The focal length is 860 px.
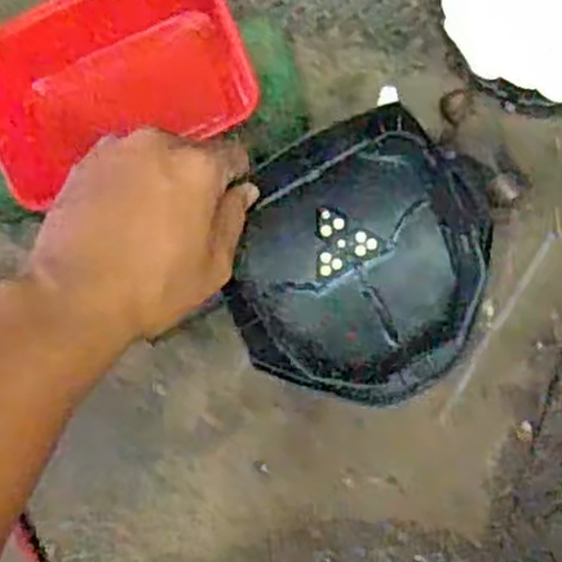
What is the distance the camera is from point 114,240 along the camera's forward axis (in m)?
0.390

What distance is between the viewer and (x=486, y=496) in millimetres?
607

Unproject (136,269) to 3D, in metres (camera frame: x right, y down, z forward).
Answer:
(-0.064, -0.004, 0.393)

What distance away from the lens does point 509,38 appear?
55.7cm

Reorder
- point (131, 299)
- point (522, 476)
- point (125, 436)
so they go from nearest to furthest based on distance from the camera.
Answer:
1. point (131, 299)
2. point (522, 476)
3. point (125, 436)

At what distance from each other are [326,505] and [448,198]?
0.248m

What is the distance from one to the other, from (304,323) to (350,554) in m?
0.191

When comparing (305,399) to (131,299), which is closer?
(131,299)

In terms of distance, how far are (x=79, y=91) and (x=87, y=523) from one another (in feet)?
1.045

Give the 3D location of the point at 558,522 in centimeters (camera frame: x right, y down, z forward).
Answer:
(19.9, 17.3, 58.8)

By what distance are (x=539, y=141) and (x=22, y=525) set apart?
479mm

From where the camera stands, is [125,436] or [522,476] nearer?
[522,476]

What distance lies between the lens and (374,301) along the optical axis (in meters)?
0.572

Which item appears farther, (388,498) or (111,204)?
(388,498)

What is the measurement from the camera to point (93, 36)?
0.597 meters

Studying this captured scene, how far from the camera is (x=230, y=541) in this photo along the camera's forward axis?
64.8 cm

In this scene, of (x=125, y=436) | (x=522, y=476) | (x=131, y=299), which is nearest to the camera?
(x=131, y=299)

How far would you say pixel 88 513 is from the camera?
661 millimetres

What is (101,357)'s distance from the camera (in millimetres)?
375

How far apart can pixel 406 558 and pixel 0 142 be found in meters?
0.403

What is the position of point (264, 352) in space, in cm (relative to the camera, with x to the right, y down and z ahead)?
(-1.1, 4.7, 56.1)

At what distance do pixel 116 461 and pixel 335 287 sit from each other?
230 millimetres

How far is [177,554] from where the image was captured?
654 millimetres
